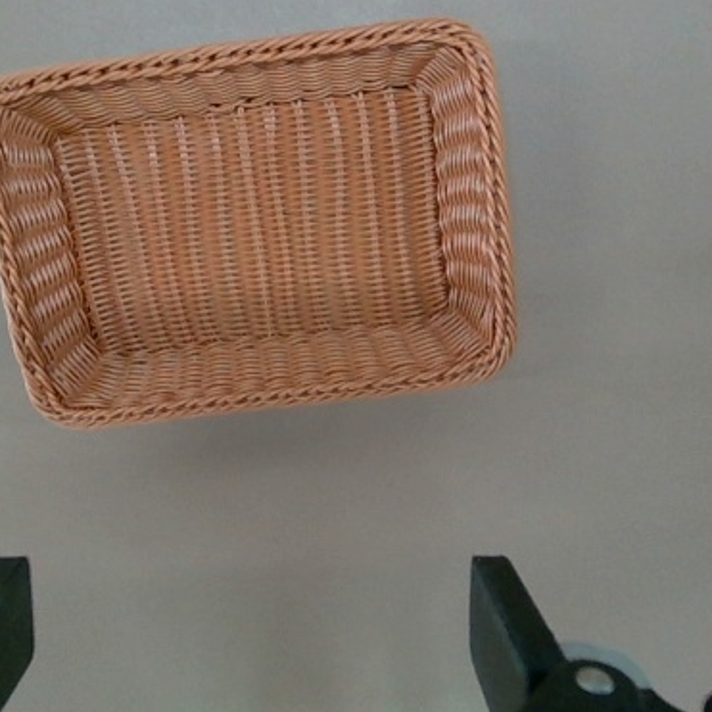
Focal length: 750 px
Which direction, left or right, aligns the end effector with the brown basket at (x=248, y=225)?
left
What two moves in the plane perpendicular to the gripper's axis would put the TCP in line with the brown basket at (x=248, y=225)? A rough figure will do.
left: 3 cm; up: 8 cm
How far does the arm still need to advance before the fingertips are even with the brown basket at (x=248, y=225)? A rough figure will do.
39 cm
